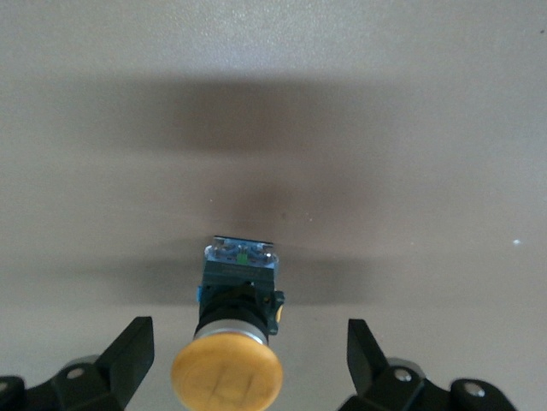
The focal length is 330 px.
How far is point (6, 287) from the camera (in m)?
0.18
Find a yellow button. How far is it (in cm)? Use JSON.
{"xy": [225, 372], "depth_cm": 10.6}
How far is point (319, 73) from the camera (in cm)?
14.7
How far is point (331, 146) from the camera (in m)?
0.16
